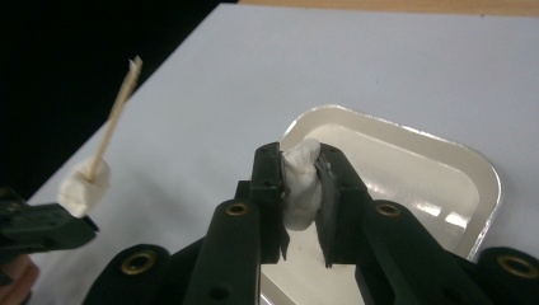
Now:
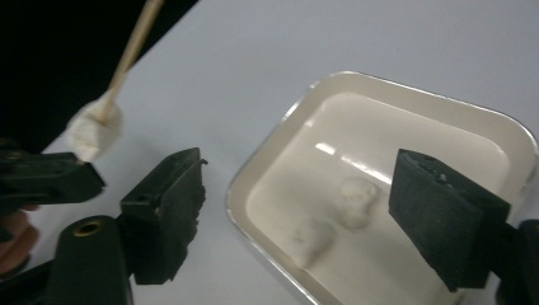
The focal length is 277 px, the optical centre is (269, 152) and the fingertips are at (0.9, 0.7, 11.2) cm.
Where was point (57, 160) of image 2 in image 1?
[52, 211]
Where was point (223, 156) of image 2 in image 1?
[214, 187]
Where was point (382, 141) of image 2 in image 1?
[362, 171]
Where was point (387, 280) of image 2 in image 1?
out of view
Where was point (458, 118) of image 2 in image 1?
[430, 150]
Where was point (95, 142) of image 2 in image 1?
[83, 200]
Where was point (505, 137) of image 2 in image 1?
[472, 169]
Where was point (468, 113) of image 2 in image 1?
[438, 146]
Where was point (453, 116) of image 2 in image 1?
[425, 148]
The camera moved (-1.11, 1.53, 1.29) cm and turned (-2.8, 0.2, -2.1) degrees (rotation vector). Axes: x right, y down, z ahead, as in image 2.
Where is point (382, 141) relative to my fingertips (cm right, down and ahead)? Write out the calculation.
In image 1: (362, 171)
Lens distortion: small
With the camera's turn undone = (362, 171) rotated by (2.8, -0.2, 2.1) degrees = (360, 161)
Disparity in x = 360 − 382 = -22 px
Pixels from centre = 360 − 269 = 91 px
Depth = (focal length × move right − pixels from centre × move ahead) / disparity = (277 × (-1.11) − 91 × 1.29) / (-22) = (-307.47 − 117.39) / (-22) = -424.86 / (-22) = 19.3 cm
Right of the camera = (x − centre x) × depth / focal length = (382 − 269) × 19.3 / 277 = 7.9 cm
Down from the camera = (y − centre y) × depth / focal length = (141 − 152) × 19.3 / 277 = -0.8 cm
From the fingertips = (right, down, depth) − fingertips = (7.9, -0.8, 19.3) − (0.9, 0.7, 11.2) = (7.0, -1.5, 8.1) cm
Would the fingertips close on that exact spot? no
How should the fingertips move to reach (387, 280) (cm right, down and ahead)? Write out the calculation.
In image 1: out of view, so can't triangulate
Estimated depth ≈ 15.5 cm
Right of the camera = (x − centre x) × depth / focal length = (387 − 269) × 15.5 / 277 = 6.6 cm
Down from the camera = (y − centre y) × depth / focal length = (280 − 152) × 15.5 / 277 = 7.2 cm
From the fingertips = (right, down, depth) − fingertips = (6.6, 7.2, 15.5) − (0.9, 0.7, 11.2) = (5.7, 6.5, 4.3) cm
Would the fingertips close on that exact spot? no
